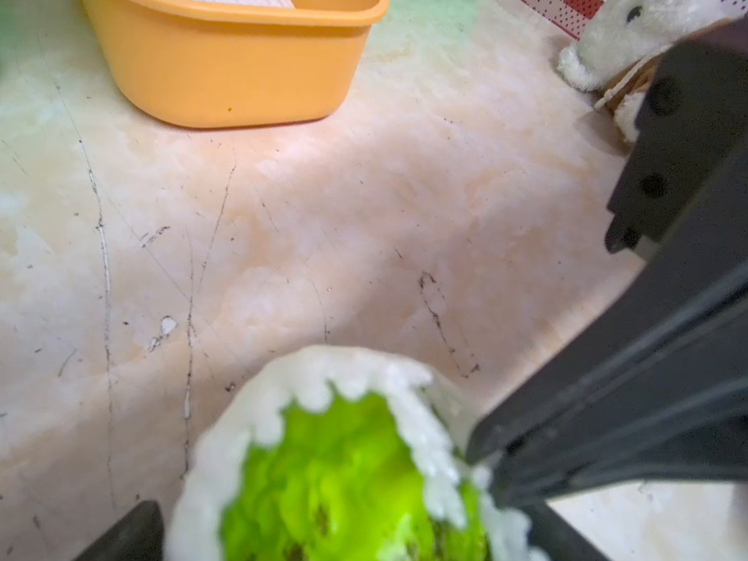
Measured from the fingertips, the custard apple at x=352, y=528 is 3.5 cm away.
